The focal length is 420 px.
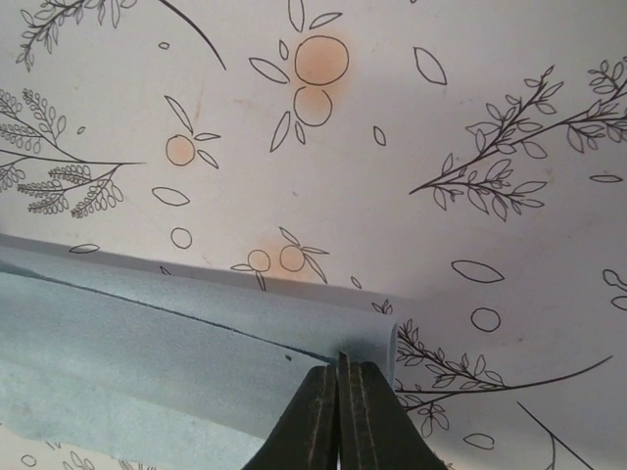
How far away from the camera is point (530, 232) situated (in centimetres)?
8.6

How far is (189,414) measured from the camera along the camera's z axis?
0.12 m

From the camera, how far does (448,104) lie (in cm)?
8.8

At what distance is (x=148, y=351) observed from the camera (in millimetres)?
115

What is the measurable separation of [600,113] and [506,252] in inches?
1.29

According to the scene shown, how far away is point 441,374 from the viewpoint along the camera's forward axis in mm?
97

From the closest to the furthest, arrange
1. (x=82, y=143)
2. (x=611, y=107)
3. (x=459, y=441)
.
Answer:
(x=611, y=107)
(x=459, y=441)
(x=82, y=143)

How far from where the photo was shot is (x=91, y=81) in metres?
0.12

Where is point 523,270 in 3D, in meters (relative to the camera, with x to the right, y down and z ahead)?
(0.046, 0.008, 0.088)

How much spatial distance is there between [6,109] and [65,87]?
0.02m

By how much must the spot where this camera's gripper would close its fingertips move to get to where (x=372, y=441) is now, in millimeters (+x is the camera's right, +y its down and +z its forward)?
(1, -5, -35)

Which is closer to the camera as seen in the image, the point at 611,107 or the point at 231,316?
the point at 611,107

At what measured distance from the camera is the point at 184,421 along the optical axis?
0.396 ft

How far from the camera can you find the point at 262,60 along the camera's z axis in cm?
9.9

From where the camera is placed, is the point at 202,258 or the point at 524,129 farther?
the point at 202,258

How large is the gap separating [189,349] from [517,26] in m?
0.11

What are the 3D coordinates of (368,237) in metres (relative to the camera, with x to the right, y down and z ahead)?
(0.013, 0.001, 0.098)

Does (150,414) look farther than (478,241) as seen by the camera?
Yes

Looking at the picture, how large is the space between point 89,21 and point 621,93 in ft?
0.41

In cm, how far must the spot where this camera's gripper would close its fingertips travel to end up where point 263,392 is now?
2.4

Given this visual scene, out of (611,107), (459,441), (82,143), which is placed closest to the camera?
(611,107)

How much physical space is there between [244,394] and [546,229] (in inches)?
3.22

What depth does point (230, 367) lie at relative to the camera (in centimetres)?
10.8

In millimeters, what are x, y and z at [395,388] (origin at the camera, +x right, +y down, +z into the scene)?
(20, 38, 102)

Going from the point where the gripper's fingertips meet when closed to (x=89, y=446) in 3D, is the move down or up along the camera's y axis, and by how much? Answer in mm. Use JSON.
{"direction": "down", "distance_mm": 32}

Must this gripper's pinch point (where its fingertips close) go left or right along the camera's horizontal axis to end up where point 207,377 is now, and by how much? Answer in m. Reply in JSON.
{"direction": "left", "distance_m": 0.035}

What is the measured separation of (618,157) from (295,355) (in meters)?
0.08
